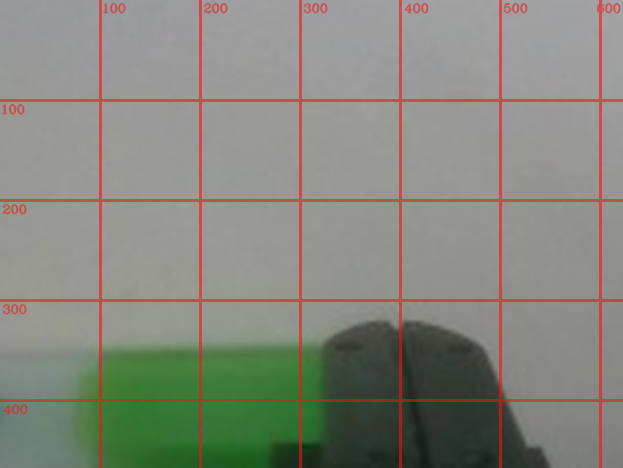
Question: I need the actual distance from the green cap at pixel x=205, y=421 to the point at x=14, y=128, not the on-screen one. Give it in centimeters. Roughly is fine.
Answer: 8 centimetres

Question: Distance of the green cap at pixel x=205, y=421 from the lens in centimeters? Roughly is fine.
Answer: 13 centimetres

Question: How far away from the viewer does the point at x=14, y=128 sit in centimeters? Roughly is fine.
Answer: 18 centimetres

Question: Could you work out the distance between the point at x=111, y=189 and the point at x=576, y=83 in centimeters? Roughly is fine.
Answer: 10 centimetres

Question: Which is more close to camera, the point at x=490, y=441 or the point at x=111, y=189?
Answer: the point at x=490, y=441

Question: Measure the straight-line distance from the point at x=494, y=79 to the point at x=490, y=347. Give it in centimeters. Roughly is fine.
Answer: 6 centimetres

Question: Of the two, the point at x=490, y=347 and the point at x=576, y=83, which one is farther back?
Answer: the point at x=576, y=83

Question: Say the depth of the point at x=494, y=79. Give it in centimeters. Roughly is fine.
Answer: 19 centimetres

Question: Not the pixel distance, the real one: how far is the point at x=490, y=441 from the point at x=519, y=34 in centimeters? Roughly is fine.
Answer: 13 centimetres

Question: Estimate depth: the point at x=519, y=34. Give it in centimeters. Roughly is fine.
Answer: 19 centimetres

